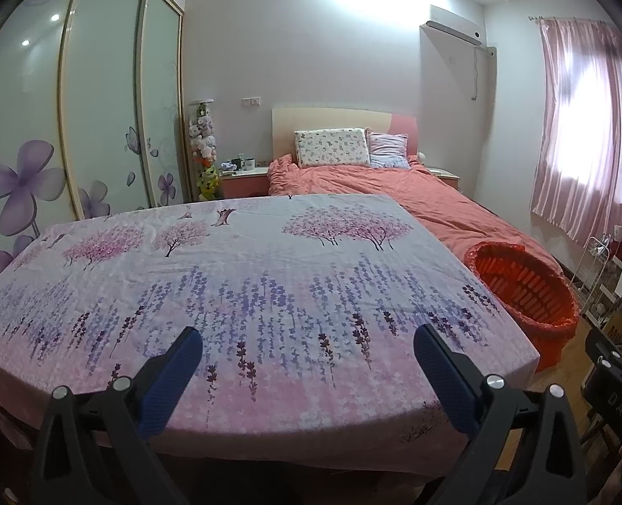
[INFO] the point at x=282, y=147 camera depth (mm): 2234
[INFO] the point at x=470, y=79 z distance from camera (mm): 2129
[INFO] camera range to the point at x=115, y=282 (mm): 329
[INFO] distance the point at x=349, y=341 to the point at x=282, y=147 (mm): 2263
[INFO] the point at x=141, y=262 range from camera (mm): 382
[INFO] farther target (the point at x=363, y=433, the point at x=137, y=327): point at x=137, y=327
